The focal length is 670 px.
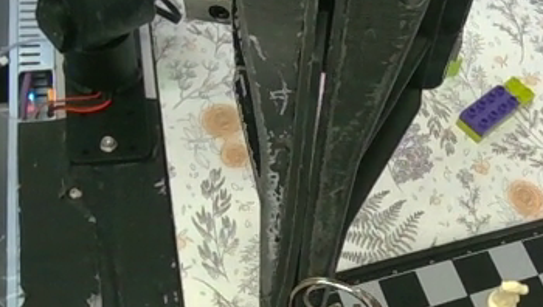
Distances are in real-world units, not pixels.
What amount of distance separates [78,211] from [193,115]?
14.1 cm

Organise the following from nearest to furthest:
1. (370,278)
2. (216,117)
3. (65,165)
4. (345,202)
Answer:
(345,202)
(370,278)
(65,165)
(216,117)

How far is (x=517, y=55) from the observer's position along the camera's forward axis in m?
0.740

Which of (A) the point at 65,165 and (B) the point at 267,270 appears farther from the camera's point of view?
(A) the point at 65,165

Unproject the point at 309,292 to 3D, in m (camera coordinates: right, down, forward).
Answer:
(0.009, 0.032, 0.151)

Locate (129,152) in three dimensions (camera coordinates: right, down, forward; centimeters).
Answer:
(-12.2, 0.1, 61.9)

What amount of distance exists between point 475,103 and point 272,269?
0.563m

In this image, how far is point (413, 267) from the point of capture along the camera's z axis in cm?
55.7

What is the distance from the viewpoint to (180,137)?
64.3 cm

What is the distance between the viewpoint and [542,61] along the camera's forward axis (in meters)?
0.737

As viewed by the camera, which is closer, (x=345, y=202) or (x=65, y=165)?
(x=345, y=202)

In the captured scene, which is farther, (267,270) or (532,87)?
(532,87)

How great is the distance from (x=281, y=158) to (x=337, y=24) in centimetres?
3.0

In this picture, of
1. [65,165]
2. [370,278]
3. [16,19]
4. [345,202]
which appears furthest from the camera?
[16,19]

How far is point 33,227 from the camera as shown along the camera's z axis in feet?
1.889

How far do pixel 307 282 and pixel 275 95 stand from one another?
0.042 meters

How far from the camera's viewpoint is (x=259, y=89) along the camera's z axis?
0.472 feet

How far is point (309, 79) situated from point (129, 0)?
1.484ft

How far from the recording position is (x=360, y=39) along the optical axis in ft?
0.453

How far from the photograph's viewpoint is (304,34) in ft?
0.460

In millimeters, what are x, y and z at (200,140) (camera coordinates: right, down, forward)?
(-63, -10, 641)

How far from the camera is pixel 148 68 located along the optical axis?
2.235 ft

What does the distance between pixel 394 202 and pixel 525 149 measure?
0.160 metres
